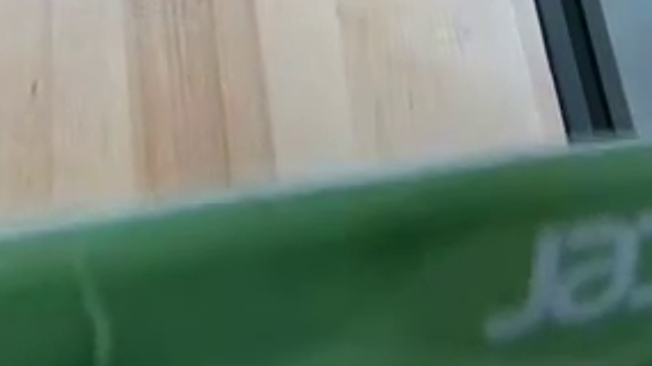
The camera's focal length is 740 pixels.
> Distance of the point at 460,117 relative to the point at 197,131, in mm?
58 millimeters
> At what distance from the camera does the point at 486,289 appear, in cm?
6.0 centimeters
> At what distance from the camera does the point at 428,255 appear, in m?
0.058 meters
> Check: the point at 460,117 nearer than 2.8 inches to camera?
no
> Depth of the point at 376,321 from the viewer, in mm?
58 millimeters
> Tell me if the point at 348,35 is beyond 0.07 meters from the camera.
yes
